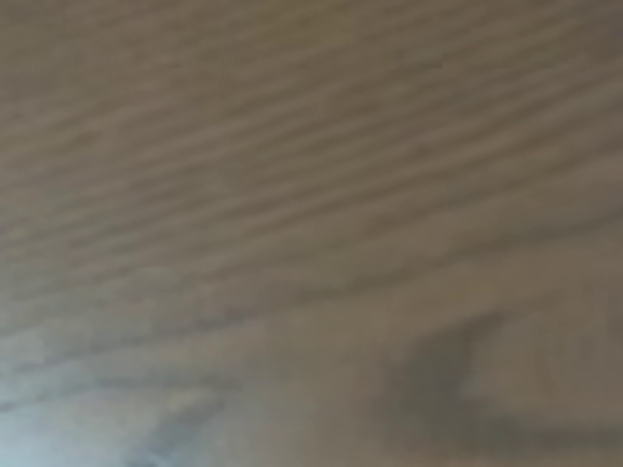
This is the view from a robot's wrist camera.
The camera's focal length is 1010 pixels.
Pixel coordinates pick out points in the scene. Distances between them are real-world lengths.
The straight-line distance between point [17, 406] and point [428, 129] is 13.2 cm.
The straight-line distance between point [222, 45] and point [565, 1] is 9.0 cm.
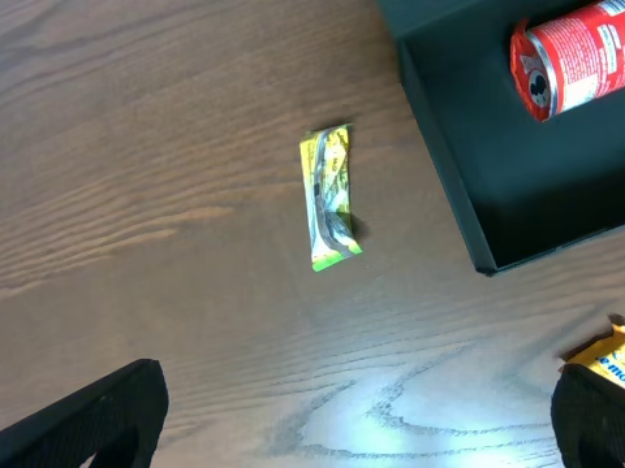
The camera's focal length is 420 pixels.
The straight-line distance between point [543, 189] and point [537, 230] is 3.5 cm.
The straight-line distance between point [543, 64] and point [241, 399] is 37.0 cm.
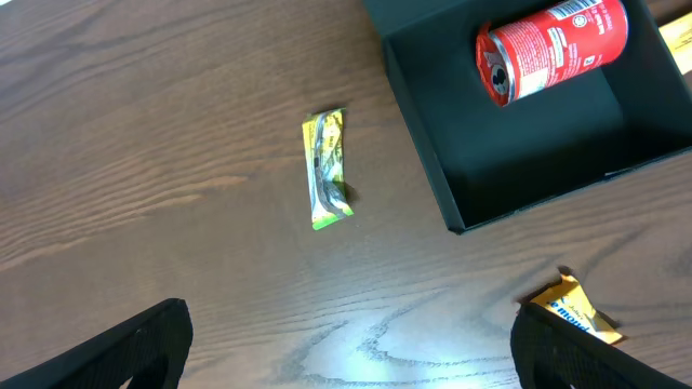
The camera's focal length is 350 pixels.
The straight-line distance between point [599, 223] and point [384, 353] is 24.8 cm.
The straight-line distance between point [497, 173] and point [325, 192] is 17.4 cm.
